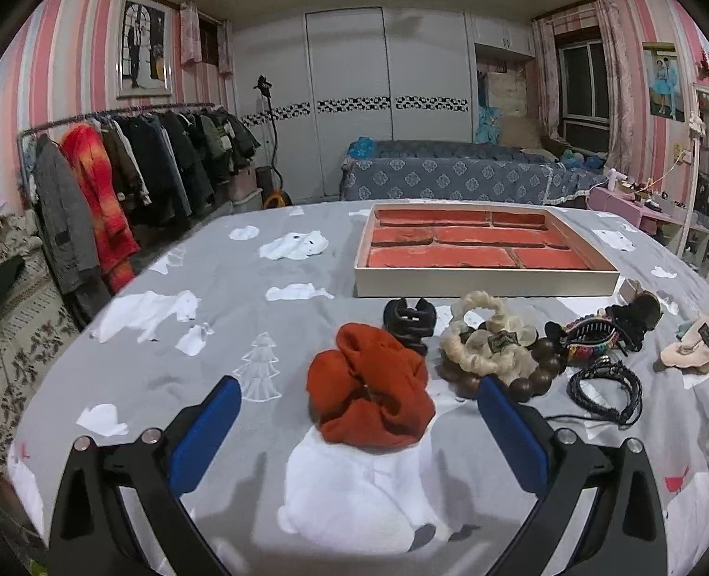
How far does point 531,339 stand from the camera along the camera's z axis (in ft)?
0.649

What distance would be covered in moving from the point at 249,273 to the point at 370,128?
3320 mm

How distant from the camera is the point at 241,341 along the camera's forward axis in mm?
255

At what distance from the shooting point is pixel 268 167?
9.902 feet

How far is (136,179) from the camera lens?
1.029 m

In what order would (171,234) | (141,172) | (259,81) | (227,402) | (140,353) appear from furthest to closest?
(259,81)
(171,234)
(141,172)
(140,353)
(227,402)

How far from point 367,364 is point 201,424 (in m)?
0.105

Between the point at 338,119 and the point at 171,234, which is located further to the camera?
the point at 338,119

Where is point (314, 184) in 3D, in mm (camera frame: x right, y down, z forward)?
(-504, -1303, 3440)

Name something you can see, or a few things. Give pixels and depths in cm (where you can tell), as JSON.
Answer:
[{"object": "multicolour bracelet", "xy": [590, 340]}, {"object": "orange scrunchie", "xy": [371, 398], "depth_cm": 15.6}, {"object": "clothes rack", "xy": [120, 173]}, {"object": "blue-covered bed", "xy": [450, 177], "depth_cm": 147.0}, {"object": "cream tray", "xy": [487, 282], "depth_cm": 27.1}]

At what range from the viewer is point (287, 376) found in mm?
216

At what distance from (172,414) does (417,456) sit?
0.187 meters

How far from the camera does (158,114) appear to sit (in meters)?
1.251

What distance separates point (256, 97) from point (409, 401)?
12.593 ft

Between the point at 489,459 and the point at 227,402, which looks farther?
the point at 489,459

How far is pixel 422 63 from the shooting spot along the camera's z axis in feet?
8.410

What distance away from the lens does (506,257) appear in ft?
1.156

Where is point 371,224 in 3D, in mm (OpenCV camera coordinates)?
(26, -99, 434)
